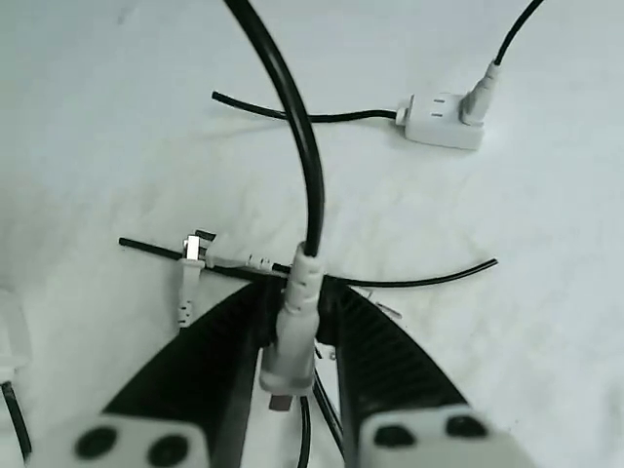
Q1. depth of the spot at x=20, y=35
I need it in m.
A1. 0.402 m.

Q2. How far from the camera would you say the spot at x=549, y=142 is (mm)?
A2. 285 mm.

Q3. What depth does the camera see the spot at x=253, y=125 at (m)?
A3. 0.319 m.

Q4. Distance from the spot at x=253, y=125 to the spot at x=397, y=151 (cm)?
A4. 10.6 cm.

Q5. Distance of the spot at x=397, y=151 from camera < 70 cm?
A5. Yes.

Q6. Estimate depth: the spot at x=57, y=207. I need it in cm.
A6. 30.3 cm.

